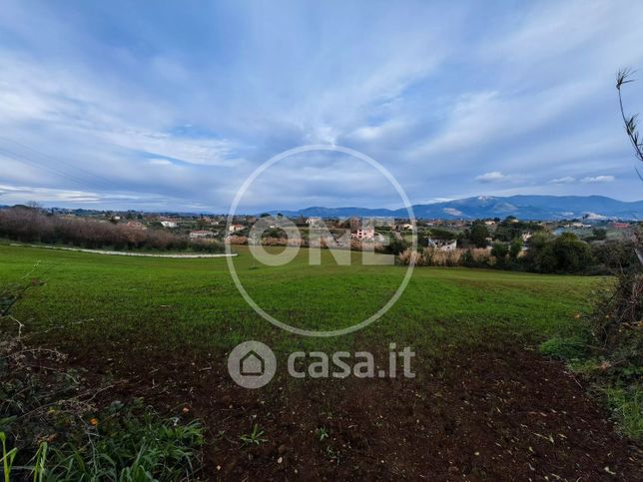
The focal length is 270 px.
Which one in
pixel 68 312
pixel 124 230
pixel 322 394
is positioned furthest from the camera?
pixel 124 230

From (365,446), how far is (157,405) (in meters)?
2.21

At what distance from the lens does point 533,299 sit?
8180 mm

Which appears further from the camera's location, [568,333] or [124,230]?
[124,230]

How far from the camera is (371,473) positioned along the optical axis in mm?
2312

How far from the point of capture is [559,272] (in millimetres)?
21203

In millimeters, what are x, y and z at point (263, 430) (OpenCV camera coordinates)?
(-582, 1889, 2689)

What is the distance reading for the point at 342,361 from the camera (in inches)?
166

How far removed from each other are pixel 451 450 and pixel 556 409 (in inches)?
69.0

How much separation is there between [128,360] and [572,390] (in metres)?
6.12

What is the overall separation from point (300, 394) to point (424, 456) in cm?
149

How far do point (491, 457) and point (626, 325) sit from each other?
3.62 meters

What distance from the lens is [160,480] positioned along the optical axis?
2043 mm

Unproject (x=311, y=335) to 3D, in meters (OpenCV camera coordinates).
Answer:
(-0.20, 1.80, 5.11)

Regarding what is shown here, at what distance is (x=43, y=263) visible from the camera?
41.8ft

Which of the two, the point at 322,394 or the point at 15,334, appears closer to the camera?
the point at 322,394

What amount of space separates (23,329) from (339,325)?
18.9 feet

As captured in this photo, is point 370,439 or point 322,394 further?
point 322,394

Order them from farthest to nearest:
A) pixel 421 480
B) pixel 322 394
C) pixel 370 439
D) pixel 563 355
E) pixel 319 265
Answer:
pixel 319 265
pixel 563 355
pixel 322 394
pixel 370 439
pixel 421 480

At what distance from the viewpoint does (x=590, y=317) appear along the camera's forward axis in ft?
15.9

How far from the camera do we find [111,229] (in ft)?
131

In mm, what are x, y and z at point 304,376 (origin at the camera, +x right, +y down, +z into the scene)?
(-243, 1885, 3748)

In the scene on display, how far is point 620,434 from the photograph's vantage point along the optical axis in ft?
9.63
